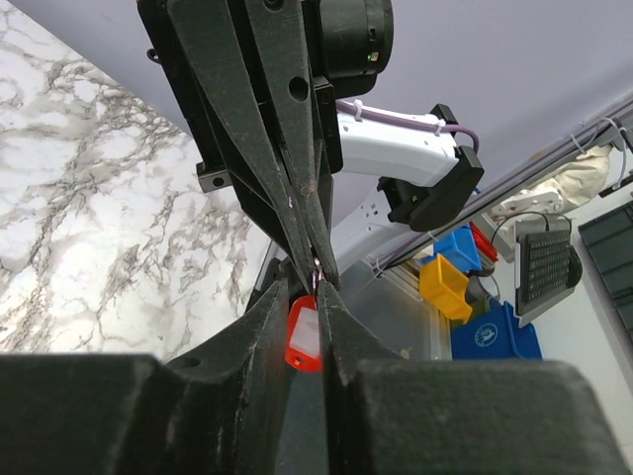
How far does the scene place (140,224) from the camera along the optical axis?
0.63 metres

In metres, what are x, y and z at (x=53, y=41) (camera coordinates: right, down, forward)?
(-0.486, -0.368, 0.702)

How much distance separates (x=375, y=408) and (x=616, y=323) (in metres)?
2.67

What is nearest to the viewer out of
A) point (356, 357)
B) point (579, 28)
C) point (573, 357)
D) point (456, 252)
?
point (356, 357)

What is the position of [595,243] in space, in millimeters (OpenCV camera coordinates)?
(1740, 11, 2410)

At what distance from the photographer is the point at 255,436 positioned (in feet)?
0.25

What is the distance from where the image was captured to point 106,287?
548mm

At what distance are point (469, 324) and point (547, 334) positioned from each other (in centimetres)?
45.9

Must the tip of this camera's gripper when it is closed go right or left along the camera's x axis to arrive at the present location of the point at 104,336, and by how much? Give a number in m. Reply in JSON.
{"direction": "left", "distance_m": 0.282}

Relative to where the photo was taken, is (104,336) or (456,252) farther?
(456,252)

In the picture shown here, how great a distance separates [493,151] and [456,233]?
0.50m

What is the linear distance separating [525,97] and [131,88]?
751 mm

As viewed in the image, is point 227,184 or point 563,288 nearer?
point 227,184

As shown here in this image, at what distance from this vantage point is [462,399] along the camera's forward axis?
31mm

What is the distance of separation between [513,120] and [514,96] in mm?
47

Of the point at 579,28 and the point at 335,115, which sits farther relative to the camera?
the point at 579,28

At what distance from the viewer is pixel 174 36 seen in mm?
150

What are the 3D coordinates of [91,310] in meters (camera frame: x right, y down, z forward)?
(-0.309, 0.092, 0.521)

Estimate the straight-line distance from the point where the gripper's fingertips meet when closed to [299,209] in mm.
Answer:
32

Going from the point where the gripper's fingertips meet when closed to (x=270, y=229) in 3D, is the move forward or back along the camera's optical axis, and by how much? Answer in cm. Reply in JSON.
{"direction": "forward", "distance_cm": 3.7}

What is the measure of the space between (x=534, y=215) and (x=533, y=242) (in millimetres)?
119

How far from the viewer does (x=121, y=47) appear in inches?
29.27

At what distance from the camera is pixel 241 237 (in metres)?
0.77

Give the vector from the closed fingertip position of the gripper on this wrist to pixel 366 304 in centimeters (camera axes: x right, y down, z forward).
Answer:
(11.8, 12.7, 76.5)

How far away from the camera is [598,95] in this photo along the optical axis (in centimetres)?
66.3

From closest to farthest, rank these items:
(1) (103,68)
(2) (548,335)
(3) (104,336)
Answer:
1. (3) (104,336)
2. (1) (103,68)
3. (2) (548,335)

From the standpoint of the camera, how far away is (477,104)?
707mm
